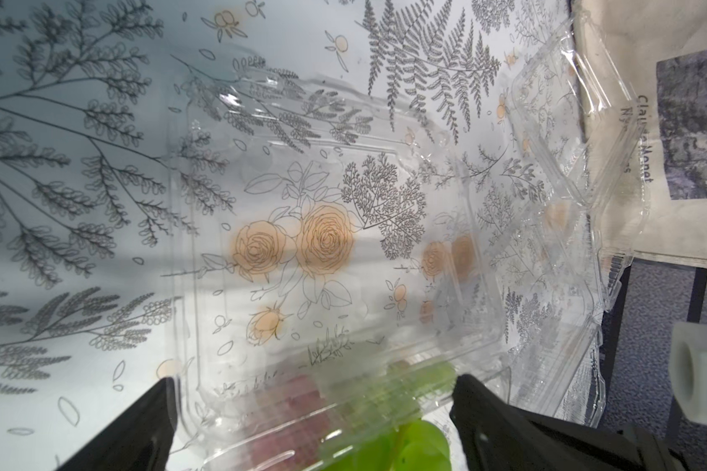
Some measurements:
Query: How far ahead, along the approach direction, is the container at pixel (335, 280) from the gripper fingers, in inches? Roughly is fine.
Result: 3
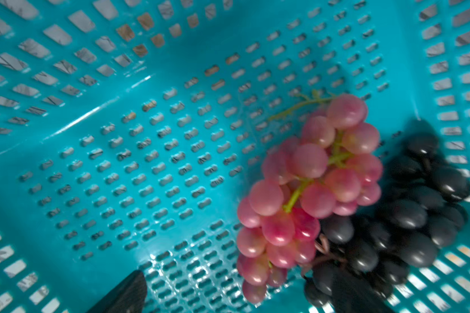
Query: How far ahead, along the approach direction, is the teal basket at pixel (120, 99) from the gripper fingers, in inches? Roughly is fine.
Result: 3
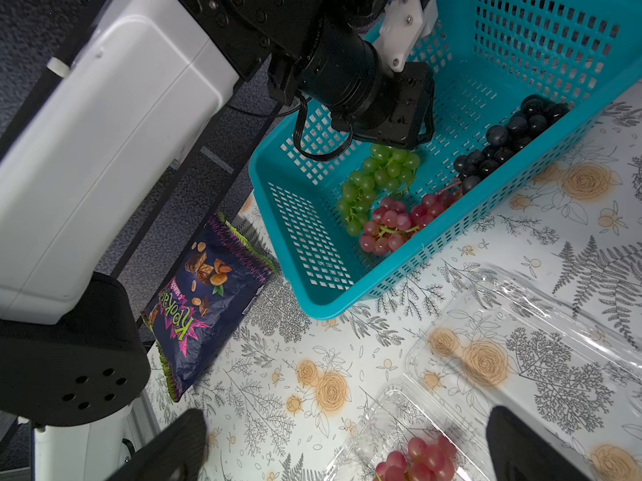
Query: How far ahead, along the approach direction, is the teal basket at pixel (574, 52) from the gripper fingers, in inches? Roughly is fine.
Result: 10
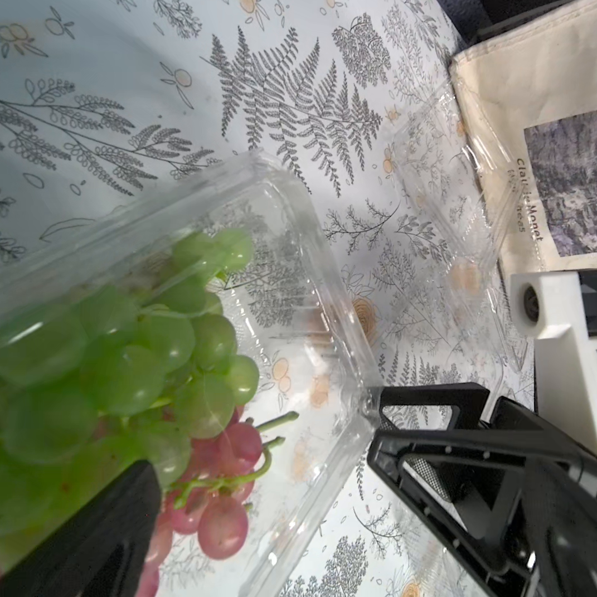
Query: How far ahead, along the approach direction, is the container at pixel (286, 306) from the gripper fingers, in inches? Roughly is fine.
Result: 5
